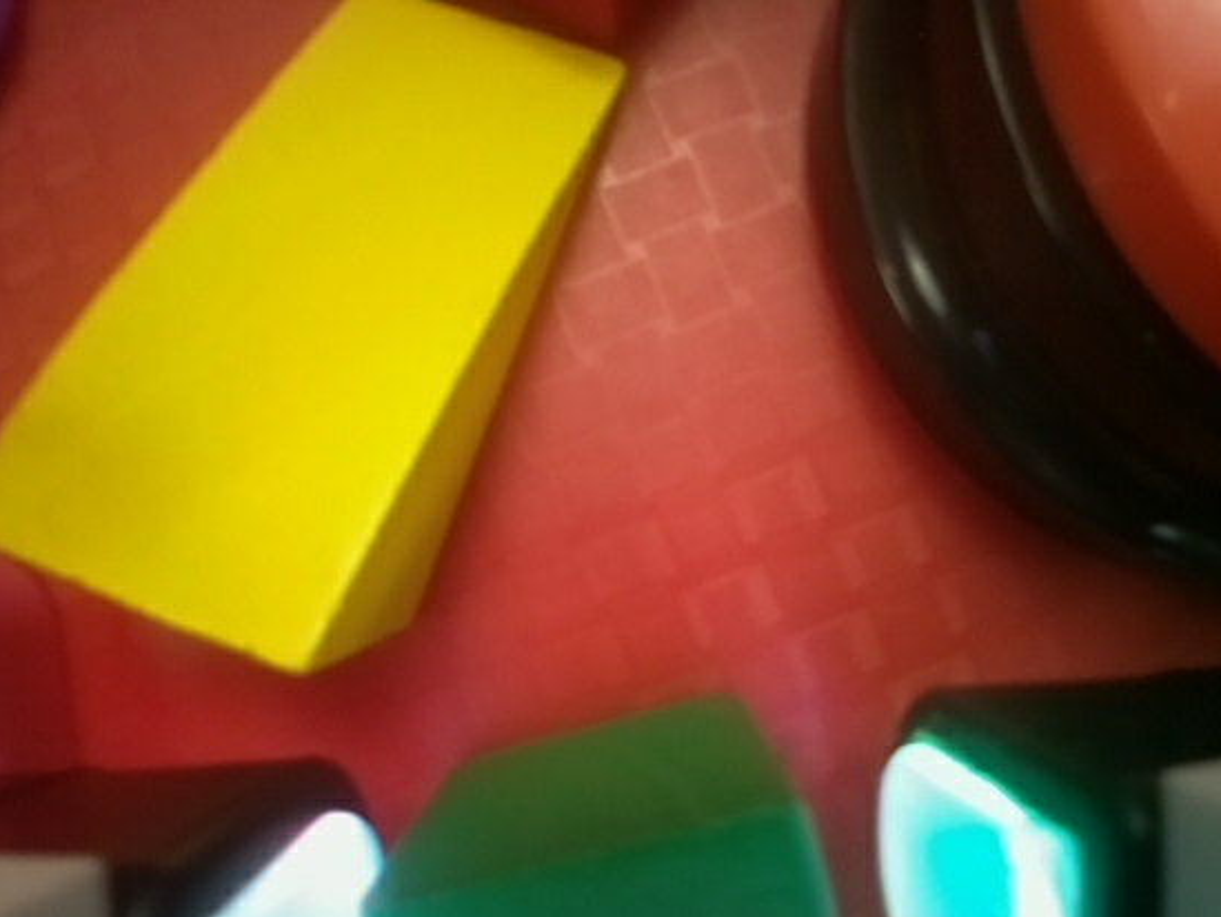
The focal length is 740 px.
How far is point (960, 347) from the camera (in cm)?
6.2
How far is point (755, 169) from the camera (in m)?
0.073
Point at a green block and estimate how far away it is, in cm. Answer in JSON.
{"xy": [616, 900], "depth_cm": 4.6}
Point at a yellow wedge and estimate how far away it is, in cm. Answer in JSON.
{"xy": [294, 334], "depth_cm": 5.6}
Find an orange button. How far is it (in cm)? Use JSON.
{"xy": [1204, 200], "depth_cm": 4.1}
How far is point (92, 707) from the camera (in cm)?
7.3
